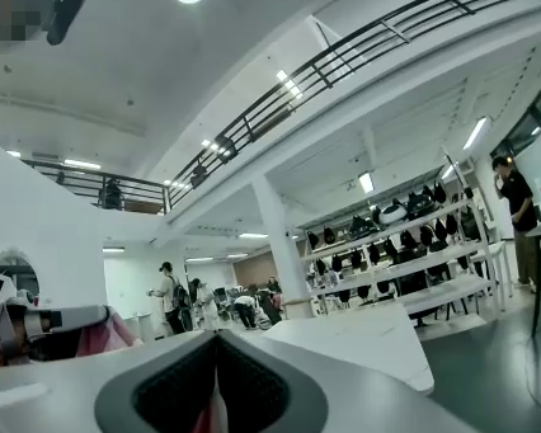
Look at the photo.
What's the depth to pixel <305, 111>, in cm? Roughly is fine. 222
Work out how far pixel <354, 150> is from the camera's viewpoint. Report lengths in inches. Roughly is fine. 123
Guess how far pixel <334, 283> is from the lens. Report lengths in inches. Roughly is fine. 83
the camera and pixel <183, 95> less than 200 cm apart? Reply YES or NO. NO.
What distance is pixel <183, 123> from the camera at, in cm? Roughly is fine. 428
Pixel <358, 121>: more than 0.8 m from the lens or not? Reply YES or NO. YES.
